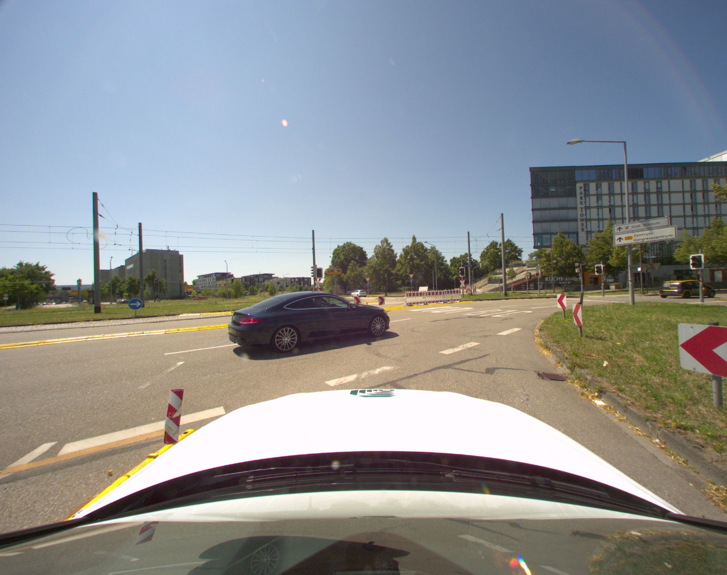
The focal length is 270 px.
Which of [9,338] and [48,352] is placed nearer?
[48,352]

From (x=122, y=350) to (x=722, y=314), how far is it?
67.7ft

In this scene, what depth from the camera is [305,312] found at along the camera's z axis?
6.77m

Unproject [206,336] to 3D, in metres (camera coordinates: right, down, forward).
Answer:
(-3.33, 1.03, 5.58)

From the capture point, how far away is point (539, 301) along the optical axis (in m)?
21.1

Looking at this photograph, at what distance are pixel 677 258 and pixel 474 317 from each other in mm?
49537

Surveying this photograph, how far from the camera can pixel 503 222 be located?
92.4ft

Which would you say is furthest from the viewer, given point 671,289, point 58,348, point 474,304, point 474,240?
point 474,240

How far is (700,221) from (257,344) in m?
102

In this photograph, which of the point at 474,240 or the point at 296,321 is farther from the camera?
the point at 474,240

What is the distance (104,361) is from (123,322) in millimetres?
8763

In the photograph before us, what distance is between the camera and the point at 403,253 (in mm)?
57245

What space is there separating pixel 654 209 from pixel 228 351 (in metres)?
94.0

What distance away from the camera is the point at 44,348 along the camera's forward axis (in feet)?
24.7

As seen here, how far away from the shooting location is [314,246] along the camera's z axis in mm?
33994

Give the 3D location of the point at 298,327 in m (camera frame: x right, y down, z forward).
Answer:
(-1.71, 1.00, 6.67)

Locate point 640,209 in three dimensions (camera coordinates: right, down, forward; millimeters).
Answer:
(64536, -17917, 64522)

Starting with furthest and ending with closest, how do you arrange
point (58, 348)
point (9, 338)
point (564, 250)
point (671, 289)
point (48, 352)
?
point (564, 250)
point (671, 289)
point (9, 338)
point (58, 348)
point (48, 352)

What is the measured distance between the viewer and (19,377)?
5012 mm

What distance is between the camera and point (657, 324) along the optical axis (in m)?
8.24

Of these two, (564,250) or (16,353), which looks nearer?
(16,353)

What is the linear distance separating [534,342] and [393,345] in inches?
138

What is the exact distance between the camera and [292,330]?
6.51 meters
